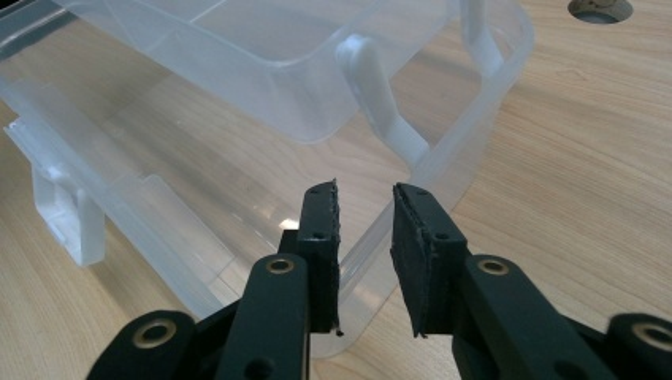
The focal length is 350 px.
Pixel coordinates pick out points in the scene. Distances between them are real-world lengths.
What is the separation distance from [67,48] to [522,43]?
50.5cm

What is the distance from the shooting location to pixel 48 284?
232 millimetres

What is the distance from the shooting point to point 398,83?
0.30 m

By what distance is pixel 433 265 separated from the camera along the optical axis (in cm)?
7.5

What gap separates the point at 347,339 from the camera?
18.4cm

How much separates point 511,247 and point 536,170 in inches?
2.45

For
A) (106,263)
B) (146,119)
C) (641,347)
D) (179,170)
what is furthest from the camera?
(146,119)

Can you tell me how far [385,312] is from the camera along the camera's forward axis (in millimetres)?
191

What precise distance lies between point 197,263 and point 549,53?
324mm

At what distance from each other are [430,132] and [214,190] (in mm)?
168

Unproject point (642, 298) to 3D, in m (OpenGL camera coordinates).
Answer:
(0.159, -0.056, -0.176)

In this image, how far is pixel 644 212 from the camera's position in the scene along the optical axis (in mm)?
200

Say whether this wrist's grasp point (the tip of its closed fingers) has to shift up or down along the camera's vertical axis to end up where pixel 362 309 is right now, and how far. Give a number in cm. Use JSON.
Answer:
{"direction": "down", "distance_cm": 5.5}

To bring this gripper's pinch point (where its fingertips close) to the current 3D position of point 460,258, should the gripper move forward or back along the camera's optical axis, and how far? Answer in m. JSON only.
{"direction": "back", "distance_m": 0.038}

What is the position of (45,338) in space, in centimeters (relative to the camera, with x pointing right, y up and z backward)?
(-17.9, -9.1, -21.1)

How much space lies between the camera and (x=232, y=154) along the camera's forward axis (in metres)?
0.28

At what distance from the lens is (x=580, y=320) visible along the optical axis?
0.17m

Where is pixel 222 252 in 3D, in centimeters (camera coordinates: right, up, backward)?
(-7.4, -4.1, -22.7)

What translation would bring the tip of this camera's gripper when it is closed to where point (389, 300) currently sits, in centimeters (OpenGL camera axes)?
(2.2, -5.4, -8.2)

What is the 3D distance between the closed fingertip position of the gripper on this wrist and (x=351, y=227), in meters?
0.11

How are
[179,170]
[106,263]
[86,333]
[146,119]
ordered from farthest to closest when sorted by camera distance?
1. [146,119]
2. [179,170]
3. [106,263]
4. [86,333]

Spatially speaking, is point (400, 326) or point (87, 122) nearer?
point (400, 326)

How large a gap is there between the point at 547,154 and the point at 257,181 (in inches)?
8.05

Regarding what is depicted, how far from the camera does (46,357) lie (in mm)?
204

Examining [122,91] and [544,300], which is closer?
[544,300]

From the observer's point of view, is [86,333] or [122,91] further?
[122,91]

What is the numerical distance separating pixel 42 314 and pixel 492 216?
0.963 ft
